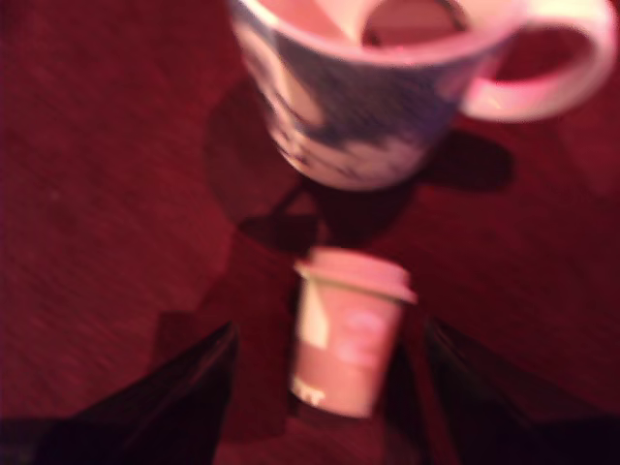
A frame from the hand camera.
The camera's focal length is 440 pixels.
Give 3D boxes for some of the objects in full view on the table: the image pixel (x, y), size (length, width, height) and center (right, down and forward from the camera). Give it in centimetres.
miniature paper coffee cup: [352, 302]; [4.5, 3.4, 3.1]; [0.9, 3.1, 13.6] cm

